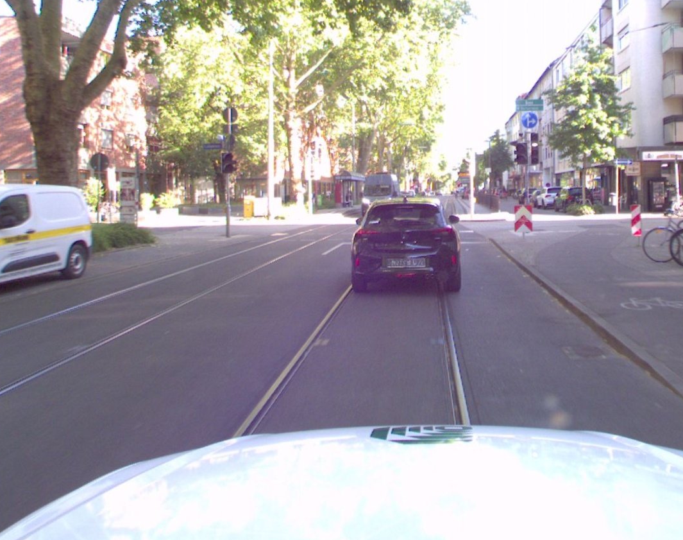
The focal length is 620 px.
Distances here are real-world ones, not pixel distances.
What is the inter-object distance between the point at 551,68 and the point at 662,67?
105 feet

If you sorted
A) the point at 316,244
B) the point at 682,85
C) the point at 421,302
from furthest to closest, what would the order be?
the point at 682,85
the point at 316,244
the point at 421,302

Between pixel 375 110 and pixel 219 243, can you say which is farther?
pixel 375 110

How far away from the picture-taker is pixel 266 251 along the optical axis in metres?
17.4

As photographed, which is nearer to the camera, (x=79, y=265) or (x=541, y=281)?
(x=541, y=281)

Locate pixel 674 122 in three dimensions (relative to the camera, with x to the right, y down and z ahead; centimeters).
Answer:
(1906, -821, 3272)

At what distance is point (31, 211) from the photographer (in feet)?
37.1

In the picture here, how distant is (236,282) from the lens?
37.1 feet

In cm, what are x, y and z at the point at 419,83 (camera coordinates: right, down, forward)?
(804, -1854, 6043)

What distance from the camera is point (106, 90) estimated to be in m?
16.4

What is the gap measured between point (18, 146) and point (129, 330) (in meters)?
42.2

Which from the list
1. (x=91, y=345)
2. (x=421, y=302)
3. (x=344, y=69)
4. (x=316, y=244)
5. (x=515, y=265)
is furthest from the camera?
(x=344, y=69)

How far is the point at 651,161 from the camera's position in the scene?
3487 cm

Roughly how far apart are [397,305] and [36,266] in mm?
6688

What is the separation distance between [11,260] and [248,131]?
42.2 metres

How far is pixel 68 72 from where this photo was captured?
15373 millimetres

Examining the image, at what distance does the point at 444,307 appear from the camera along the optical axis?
827 centimetres

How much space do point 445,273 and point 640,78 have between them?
32.6 meters

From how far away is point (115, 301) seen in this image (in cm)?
975

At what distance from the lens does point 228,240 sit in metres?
21.8

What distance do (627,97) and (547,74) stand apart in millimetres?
35291

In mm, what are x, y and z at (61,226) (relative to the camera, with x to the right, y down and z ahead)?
(-5049, -862, 12151)

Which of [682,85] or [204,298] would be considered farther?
[682,85]
